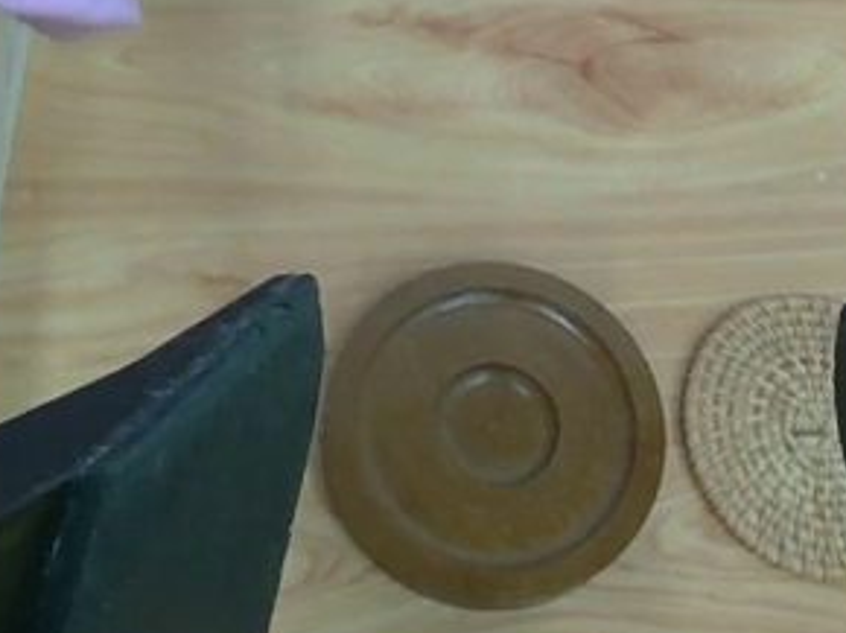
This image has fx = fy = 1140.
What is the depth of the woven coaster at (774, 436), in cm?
38.3
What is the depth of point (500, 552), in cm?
34.0
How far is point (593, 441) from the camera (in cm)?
36.4
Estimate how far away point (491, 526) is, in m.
0.344
